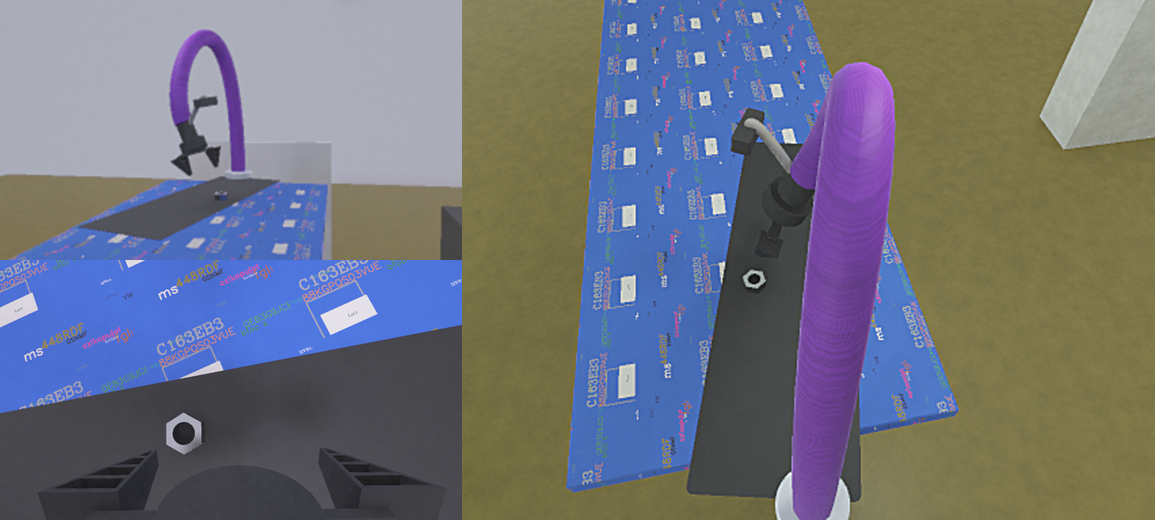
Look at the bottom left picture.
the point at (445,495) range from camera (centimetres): 22.0
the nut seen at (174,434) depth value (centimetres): 23.5
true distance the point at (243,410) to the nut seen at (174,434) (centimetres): 6.9
